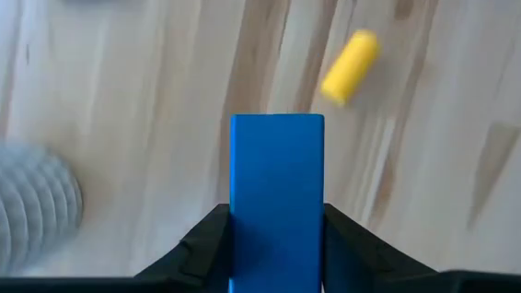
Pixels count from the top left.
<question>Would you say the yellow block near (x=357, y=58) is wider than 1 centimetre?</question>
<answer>yes</answer>
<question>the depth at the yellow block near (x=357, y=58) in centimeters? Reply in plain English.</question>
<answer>Roughly 27.0 centimetres from the viewpoint.</answer>
